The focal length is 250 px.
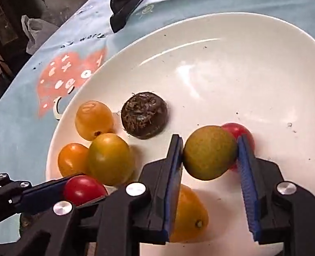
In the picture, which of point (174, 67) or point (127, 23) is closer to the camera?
point (174, 67)

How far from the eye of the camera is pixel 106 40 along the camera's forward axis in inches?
15.38

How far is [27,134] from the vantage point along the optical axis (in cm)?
33.8

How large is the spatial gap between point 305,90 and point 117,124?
177 mm

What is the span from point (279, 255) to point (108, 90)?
0.756 ft

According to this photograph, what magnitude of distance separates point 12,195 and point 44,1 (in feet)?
5.313

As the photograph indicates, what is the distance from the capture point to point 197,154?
11.5cm

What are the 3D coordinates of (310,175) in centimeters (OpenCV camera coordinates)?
(8.5, 3.1, 12.3)

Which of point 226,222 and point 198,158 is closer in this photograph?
point 198,158

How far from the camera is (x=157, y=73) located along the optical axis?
270 mm

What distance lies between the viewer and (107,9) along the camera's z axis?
518 millimetres

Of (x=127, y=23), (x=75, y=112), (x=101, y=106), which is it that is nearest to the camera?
(x=101, y=106)

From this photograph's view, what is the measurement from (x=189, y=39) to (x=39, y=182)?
0.790 ft

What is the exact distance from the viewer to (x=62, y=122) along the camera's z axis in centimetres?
25.1

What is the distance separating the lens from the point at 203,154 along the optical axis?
0.113 m

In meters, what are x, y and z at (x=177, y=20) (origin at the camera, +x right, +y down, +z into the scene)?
(0.024, -0.149, 0.323)

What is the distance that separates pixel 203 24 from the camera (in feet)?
0.821
